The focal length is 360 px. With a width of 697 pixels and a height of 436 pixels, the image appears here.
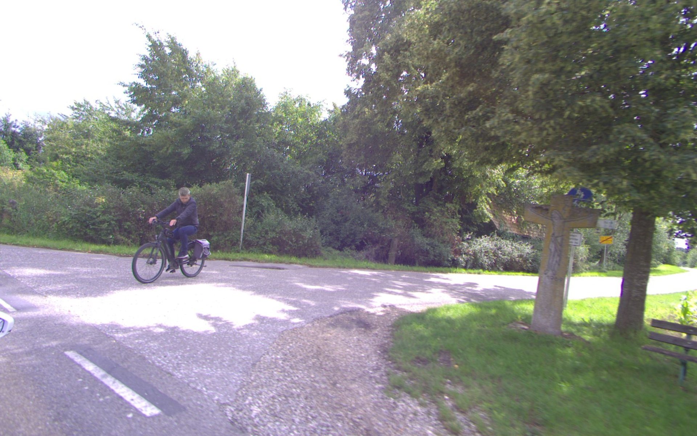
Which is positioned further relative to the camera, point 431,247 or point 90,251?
point 431,247

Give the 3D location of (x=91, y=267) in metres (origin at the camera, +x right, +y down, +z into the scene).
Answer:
(-5.30, 0.79, 7.34)

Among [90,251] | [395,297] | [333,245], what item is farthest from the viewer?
[333,245]

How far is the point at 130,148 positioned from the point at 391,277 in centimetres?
1137

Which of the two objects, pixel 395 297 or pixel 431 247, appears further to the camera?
pixel 431 247

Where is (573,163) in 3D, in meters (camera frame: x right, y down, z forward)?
(2.38, -0.66, 3.82)

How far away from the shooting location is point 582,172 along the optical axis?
3.85 m

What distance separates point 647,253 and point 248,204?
1212 centimetres

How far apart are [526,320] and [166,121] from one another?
591 inches

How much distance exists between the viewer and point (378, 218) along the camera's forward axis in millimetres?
16048

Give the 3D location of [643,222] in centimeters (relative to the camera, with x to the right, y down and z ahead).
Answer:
(511, -8, 623)

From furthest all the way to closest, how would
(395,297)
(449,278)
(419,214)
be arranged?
(419,214)
(449,278)
(395,297)

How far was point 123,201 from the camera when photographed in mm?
11337

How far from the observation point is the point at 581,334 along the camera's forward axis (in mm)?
5948

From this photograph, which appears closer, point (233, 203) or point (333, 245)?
point (233, 203)

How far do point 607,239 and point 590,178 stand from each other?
104ft

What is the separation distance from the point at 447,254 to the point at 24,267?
13.8m

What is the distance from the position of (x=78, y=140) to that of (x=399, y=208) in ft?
63.4

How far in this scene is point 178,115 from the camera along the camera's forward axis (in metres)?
13.6

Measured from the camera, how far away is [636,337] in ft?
19.4

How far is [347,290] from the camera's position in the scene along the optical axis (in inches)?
334

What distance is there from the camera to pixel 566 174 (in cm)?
368

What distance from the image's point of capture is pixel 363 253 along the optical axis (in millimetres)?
14962
